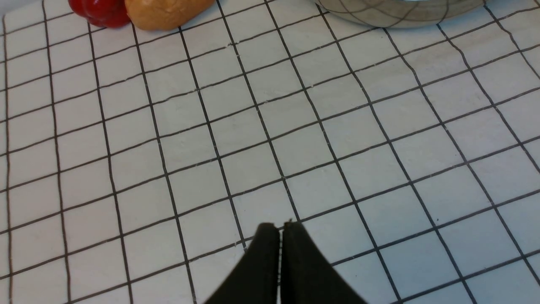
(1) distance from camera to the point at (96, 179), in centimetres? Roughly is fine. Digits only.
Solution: 34
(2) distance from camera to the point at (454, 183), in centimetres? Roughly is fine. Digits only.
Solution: 30
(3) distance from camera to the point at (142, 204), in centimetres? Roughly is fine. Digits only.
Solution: 32
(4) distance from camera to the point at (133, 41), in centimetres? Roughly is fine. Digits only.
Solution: 39
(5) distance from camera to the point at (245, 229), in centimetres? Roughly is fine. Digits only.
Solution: 30
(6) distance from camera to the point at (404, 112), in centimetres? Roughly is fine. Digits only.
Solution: 33
